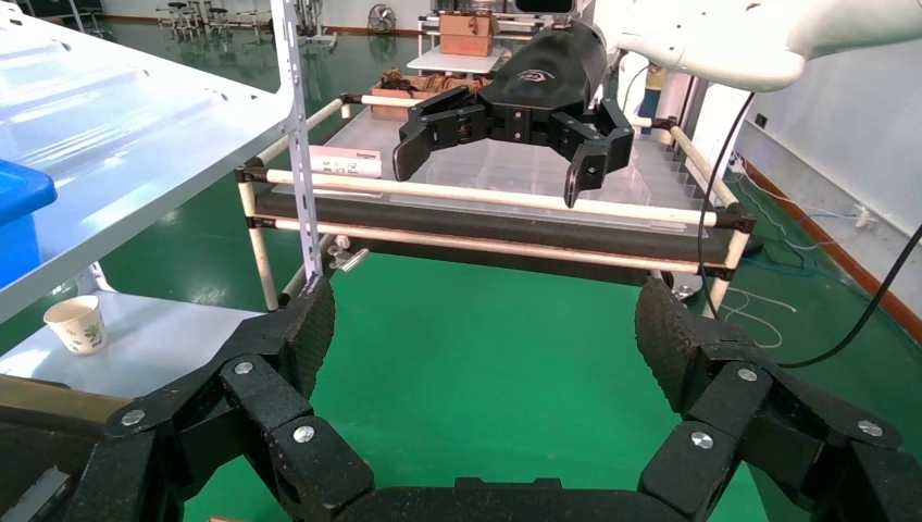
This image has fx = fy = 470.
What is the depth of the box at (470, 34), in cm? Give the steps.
Real size ≈ 33.4 cm
Edge pixels: (440, 33), (492, 35)
Size in pixels = √((492 - 440)² + (35 - 33)²) = 52 px
Depth = focal length · real size / size in pixels = 470 · 33.4 / 52 = 301.9 cm
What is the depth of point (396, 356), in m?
0.650
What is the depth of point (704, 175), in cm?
115.4
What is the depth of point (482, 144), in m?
1.340
